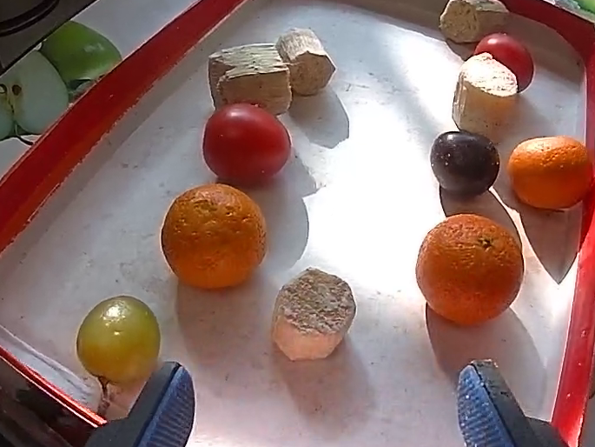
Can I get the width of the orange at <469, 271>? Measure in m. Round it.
0.03 m wide.

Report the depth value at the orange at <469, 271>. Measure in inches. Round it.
6 in from the camera.

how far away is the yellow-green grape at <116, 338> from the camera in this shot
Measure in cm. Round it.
Maybe 15 cm.

